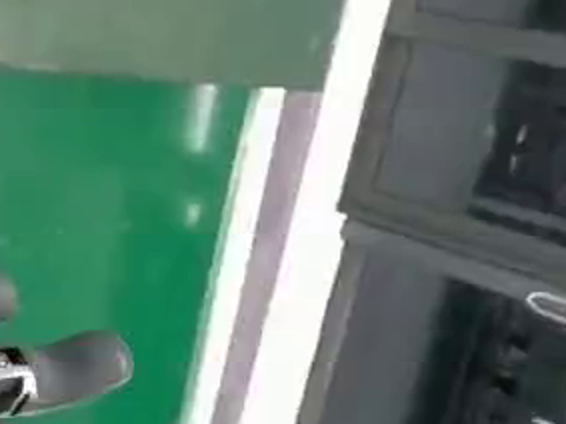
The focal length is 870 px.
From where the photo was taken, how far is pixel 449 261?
229.3cm

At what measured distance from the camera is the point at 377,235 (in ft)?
7.733

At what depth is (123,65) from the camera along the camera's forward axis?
0.455m

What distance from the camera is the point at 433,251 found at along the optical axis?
2304mm

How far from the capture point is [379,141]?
7.703 feet
